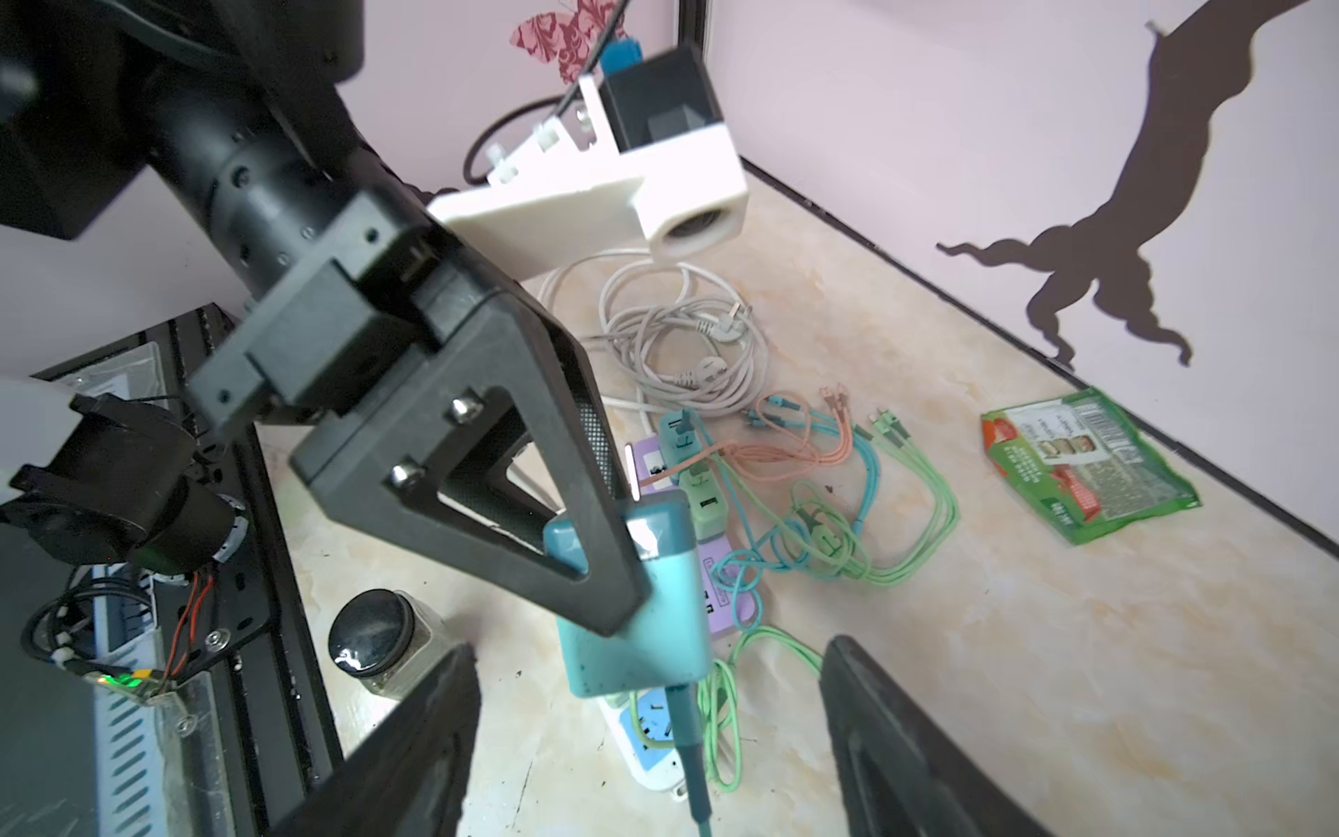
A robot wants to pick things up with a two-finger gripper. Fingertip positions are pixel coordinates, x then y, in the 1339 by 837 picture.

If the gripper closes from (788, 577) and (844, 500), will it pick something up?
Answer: No

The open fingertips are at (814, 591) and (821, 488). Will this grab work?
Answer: Yes

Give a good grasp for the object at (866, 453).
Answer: [[769, 510], [845, 580]]

